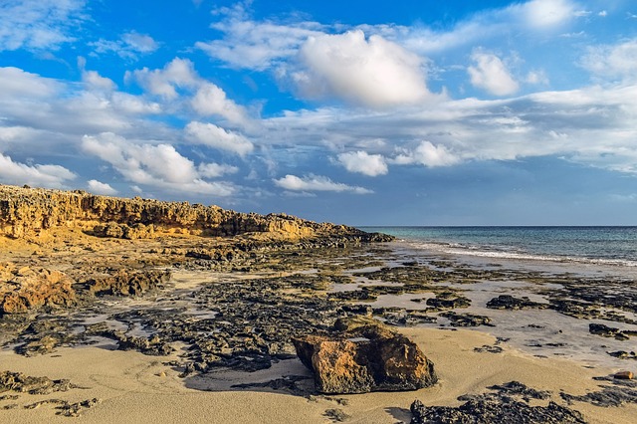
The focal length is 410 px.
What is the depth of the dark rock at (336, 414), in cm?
605.9
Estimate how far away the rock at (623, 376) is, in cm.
748.0
